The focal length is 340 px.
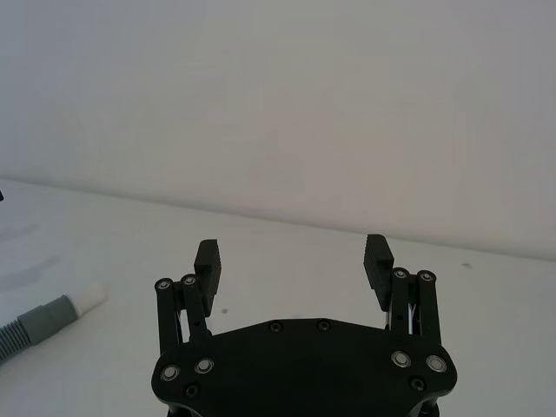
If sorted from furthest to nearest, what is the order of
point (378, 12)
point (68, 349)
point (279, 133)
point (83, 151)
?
point (83, 151)
point (279, 133)
point (378, 12)
point (68, 349)

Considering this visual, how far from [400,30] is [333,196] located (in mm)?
192

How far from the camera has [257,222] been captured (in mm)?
425

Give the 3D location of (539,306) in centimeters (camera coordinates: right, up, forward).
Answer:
(24.8, -9.3, 32.2)

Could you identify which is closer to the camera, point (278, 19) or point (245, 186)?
point (278, 19)

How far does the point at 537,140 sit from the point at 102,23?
1.632ft

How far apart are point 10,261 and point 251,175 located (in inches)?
10.94

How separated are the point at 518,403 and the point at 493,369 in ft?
0.08

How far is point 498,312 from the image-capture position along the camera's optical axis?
0.31 m

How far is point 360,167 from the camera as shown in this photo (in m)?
0.40

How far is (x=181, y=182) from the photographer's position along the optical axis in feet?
1.58

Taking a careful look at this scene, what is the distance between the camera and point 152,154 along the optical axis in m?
0.47

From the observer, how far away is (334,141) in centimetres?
39.0

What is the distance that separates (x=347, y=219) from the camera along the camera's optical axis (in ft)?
1.42

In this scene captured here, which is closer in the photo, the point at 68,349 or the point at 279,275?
the point at 68,349

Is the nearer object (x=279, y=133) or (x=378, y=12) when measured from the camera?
(x=378, y=12)

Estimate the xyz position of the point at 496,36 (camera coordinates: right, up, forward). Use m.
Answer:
(0.201, 0.160, 0.314)

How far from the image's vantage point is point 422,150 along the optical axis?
1.221 feet

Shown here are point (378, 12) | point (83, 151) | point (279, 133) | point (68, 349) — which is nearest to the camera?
point (68, 349)

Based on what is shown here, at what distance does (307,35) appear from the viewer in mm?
348

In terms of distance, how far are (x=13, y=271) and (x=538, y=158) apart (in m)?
0.55

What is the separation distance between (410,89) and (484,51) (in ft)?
0.23

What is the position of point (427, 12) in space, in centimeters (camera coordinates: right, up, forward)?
(13.9, 18.4, 31.8)
